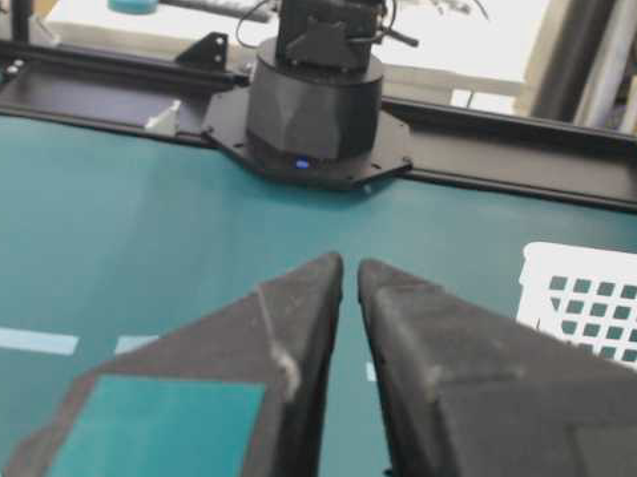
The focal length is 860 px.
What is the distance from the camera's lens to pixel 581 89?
289.2cm

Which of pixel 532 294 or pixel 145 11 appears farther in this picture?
pixel 145 11

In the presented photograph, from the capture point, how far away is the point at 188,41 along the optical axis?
124.6 cm

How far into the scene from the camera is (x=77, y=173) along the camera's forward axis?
29.58 inches

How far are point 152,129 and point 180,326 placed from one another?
285 millimetres

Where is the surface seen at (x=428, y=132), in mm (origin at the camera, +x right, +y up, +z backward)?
(121, 117, -945)

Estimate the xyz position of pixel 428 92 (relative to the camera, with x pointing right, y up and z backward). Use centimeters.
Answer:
(16.5, 21.9, -129.2)

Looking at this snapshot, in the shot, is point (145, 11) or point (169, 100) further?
point (145, 11)

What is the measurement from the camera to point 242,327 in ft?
0.352

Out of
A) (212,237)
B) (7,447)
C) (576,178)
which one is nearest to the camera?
(7,447)

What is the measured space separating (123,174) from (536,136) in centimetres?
47.2

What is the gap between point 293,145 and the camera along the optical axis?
0.791 m

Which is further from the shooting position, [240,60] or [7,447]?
[240,60]

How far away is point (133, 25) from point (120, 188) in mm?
579

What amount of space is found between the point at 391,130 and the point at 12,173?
1.200ft

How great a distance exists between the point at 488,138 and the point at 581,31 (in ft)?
6.521

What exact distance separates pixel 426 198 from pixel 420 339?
0.712 meters

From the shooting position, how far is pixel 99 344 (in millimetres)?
571

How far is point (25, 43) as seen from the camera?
0.947 meters

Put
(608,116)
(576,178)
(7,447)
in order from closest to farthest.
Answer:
(7,447) → (576,178) → (608,116)

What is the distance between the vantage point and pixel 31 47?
37.06 inches

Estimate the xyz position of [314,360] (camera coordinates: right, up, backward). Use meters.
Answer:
(-0.001, -0.016, -0.115)

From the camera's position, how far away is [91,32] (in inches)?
48.60
